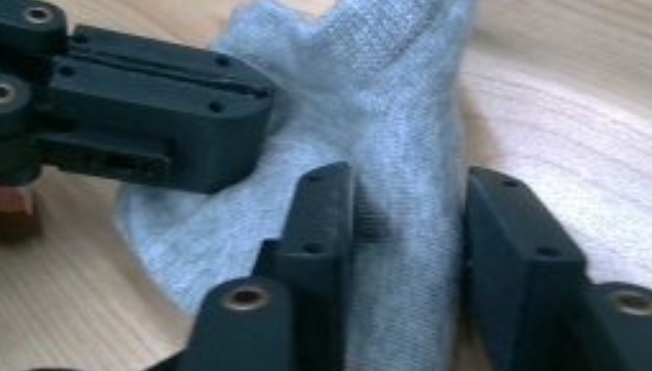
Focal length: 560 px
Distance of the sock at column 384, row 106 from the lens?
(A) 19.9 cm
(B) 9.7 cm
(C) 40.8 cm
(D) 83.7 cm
(B) 9.7 cm
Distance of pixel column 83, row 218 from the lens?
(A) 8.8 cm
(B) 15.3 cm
(B) 15.3 cm
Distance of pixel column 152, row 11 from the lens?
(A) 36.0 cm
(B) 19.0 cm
(B) 19.0 cm
